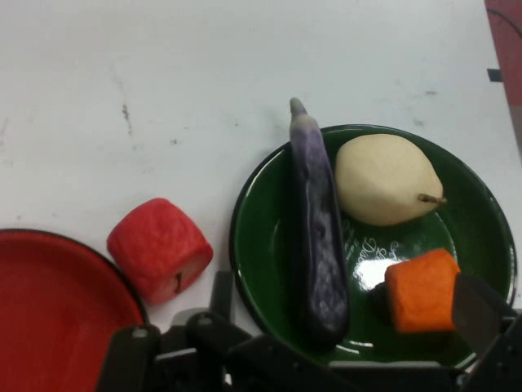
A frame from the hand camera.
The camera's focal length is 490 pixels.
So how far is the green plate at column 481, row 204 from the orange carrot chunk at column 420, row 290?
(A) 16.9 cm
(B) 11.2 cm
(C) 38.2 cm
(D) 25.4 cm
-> B
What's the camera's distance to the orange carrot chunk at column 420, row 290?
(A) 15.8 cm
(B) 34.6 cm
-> B
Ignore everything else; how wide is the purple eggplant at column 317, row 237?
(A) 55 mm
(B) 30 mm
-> B
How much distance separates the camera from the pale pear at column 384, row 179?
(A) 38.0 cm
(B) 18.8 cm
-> A
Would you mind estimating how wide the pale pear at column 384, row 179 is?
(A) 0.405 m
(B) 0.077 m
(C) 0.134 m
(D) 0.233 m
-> B
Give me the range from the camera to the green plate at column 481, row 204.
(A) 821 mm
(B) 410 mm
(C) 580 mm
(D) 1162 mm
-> B
